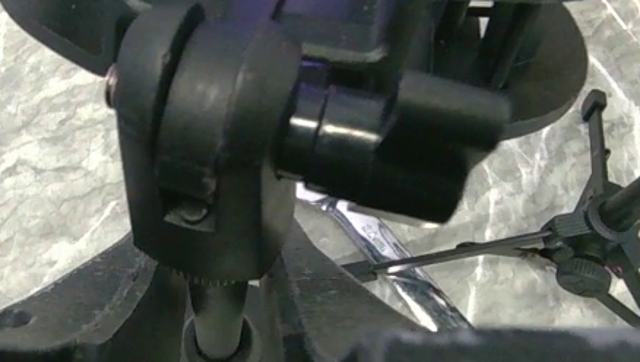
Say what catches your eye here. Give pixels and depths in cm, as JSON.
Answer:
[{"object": "swivel joint", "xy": [211, 130], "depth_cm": 6.1}]

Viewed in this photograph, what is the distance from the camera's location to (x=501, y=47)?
9.8 cm

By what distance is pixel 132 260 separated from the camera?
0.099 m

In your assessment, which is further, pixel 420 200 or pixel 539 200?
pixel 539 200

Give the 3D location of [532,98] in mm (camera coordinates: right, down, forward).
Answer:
(33, -13, 101)

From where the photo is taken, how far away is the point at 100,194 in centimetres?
34.0

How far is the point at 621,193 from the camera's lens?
0.917 feet

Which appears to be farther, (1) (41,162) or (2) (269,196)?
(1) (41,162)

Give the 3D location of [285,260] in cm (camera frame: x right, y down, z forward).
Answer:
(-0.6, 1.2, 10.1)

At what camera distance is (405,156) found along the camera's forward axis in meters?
0.067

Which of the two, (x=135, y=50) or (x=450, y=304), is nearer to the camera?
(x=135, y=50)

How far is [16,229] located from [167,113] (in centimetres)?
30.6

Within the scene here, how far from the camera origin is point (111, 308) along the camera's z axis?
0.080m

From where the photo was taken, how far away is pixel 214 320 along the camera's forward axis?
10.9cm

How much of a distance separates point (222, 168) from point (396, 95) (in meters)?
0.019

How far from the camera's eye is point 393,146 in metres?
0.066

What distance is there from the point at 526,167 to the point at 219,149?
34.1 cm

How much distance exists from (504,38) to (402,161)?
0.040m
